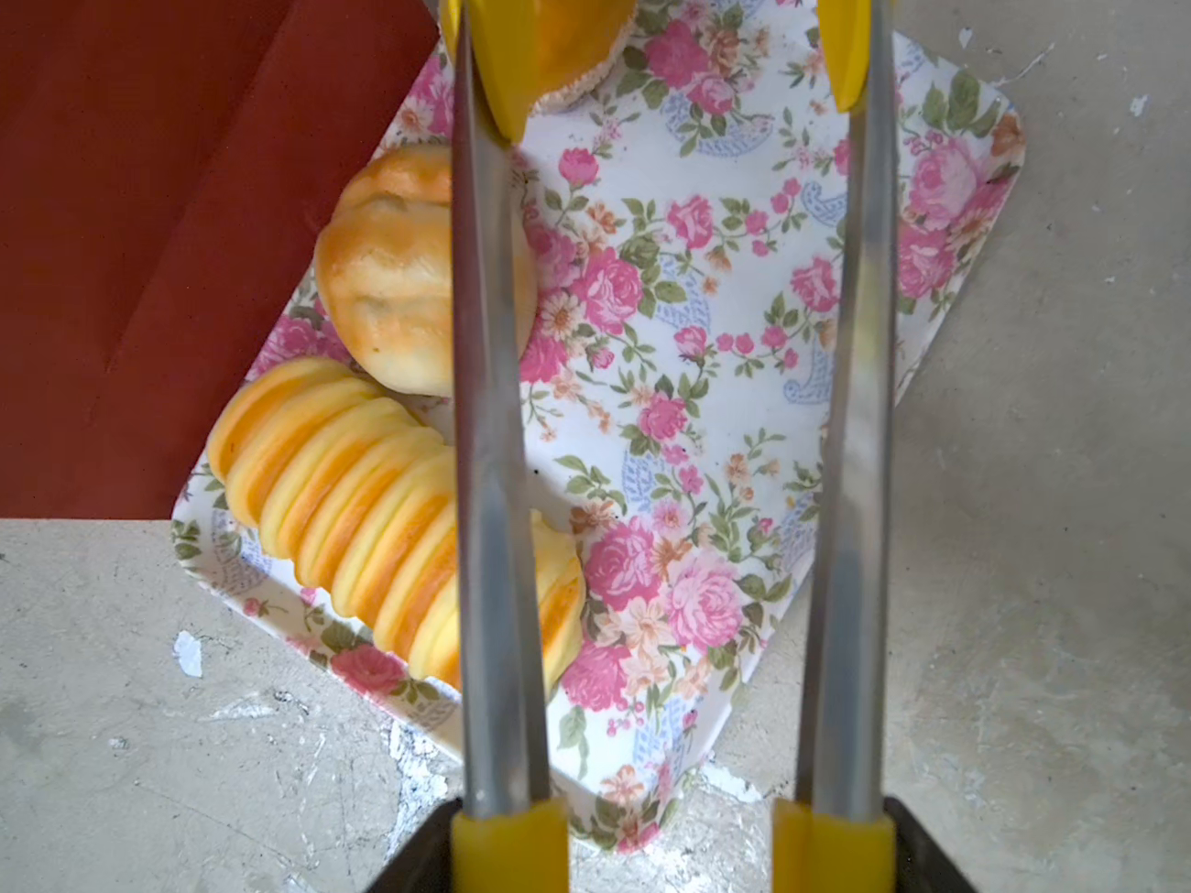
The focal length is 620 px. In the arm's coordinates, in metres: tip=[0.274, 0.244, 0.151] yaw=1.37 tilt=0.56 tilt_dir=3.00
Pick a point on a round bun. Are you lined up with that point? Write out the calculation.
Round bun: pixel (384, 264)
Where the gripper would land: (680, 664)
Gap right in the picture ≈ -0.095 m
Gap up in the picture ≈ 0.126 m
Picture right, in the arm's axes = (cos(yaw), sin(yaw)) = (cos(1.37), sin(1.37)) = (0.199, 0.980)
Picture up, in the arm's axes = (-sin(yaw), cos(yaw)) = (-0.980, 0.199)
Move = gap right × picture right + gap up × picture up = -0.095 × (0.199, 0.980) + 0.126 × (-0.980, 0.199) = (-0.142, -0.068) m
Goal = tip + move = (0.274, 0.244) + (-0.142, -0.068) = (0.132, 0.176) m
Length of the move = √((-0.142)² + (-0.068)²) = 0.157 m
Lined up (within 0.02 m)? 0.157 ≥ 0.02, so no
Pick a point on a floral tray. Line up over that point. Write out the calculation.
Floral tray: pixel (682, 183)
Where the gripper would land: (680, 664)
Gap right in the picture ≈ 0.000 m
Gap up in the picture ≈ 0.174 m
Picture right, in the arm's axes = (cos(yaw), sin(yaw)) = (cos(1.37), sin(1.37)) = (0.199, 0.980)
Picture up, in the arm's axes = (-sin(yaw), cos(yaw)) = (-0.980, 0.199)
Move = gap right × picture right + gap up × picture up = 0.000 × (0.199, 0.980) + 0.174 × (-0.980, 0.199) = (-0.171, 0.035) m
Goal = tip + move = (0.274, 0.244) + (-0.171, 0.035) = (0.103, 0.279) m
Length of the move = √((-0.171)² + 0.035²) = 0.175 m
Lined up before the move (within 0.02 m)? 0.175 ≥ 0.02, so no
